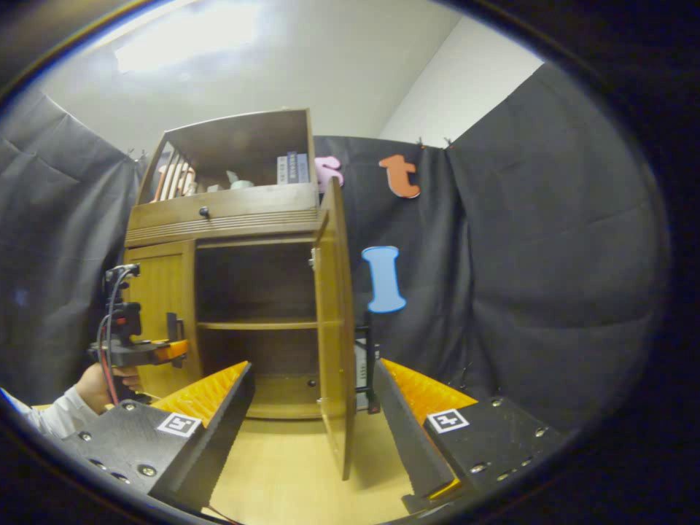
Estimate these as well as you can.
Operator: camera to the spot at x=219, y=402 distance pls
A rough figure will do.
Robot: 8 cm
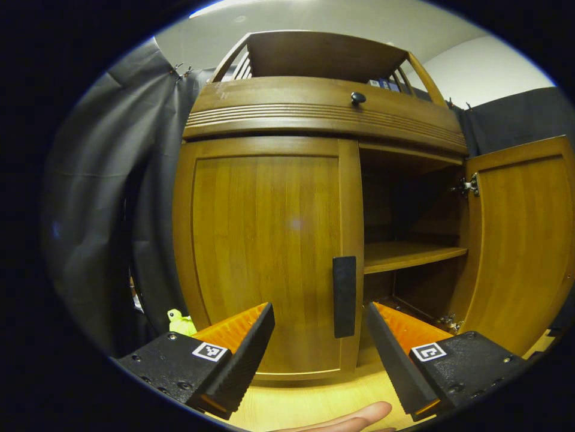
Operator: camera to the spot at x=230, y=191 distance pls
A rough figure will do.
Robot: 23 cm
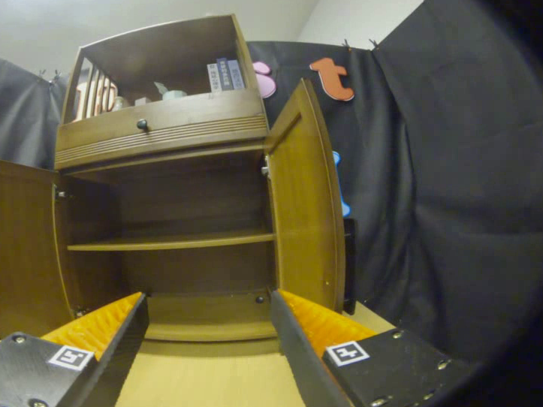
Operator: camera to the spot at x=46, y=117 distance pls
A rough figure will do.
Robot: 66 cm
